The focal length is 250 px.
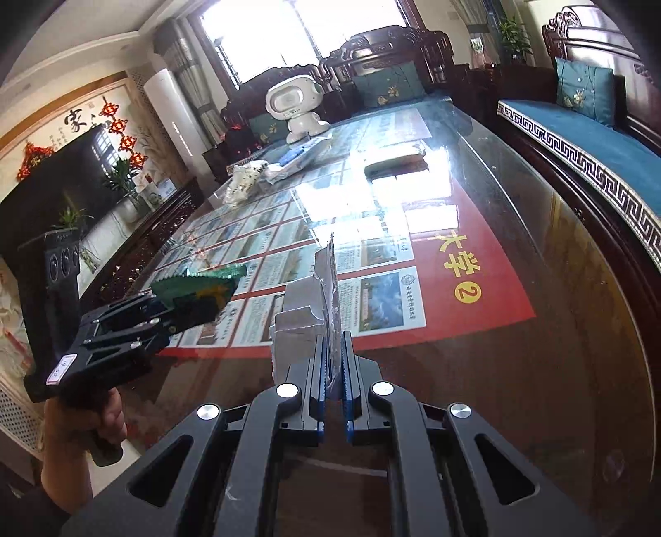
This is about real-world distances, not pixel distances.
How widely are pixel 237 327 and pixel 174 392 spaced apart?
4.59 inches

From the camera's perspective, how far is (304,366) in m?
0.096

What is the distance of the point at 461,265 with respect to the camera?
22.0 cm

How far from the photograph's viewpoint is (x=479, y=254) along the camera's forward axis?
220mm

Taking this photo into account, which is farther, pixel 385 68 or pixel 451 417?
pixel 385 68

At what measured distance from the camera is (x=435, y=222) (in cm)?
28.0

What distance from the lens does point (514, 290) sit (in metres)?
0.177

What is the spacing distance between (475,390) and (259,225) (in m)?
0.436

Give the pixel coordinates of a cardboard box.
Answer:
(315, 305)

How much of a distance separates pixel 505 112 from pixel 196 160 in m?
2.644

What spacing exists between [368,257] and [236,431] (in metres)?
0.241

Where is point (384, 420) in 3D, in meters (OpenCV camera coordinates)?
(0.017, 0.043, 0.066)

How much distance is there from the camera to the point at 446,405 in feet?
0.464

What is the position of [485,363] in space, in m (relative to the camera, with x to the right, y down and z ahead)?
(0.112, 0.062, 0.149)

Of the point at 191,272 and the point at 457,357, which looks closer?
the point at 457,357

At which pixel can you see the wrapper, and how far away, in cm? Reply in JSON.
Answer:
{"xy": [198, 287], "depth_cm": 15.5}

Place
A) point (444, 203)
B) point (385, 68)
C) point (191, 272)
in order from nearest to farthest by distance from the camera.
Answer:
1. point (444, 203)
2. point (191, 272)
3. point (385, 68)

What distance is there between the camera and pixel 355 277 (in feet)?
0.872

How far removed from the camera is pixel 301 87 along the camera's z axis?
842mm
